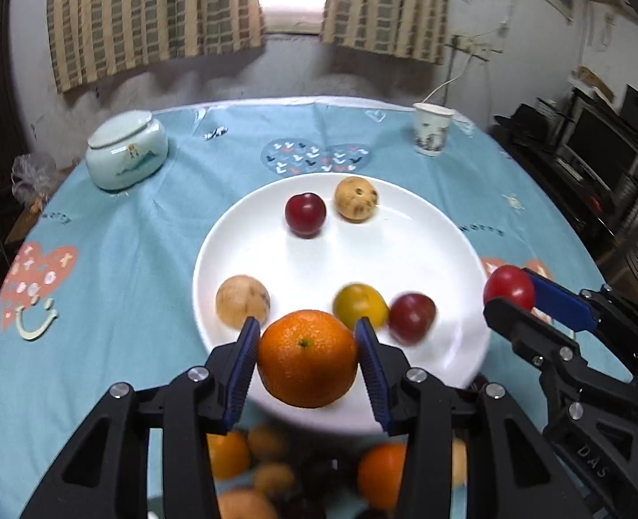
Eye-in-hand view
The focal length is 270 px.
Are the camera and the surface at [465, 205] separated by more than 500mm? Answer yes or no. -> No.
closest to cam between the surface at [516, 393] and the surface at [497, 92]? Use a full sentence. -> In this photo, of the surface at [516, 393] and the surface at [497, 92], the one closer to the camera is the surface at [516, 393].
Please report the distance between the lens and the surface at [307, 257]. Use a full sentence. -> The image puts the surface at [307, 257] at a depth of 257mm.
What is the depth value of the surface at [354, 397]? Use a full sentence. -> Along the camera's viewing axis, the surface at [354, 397] is 177mm out.
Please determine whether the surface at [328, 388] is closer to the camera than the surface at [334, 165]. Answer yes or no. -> Yes.
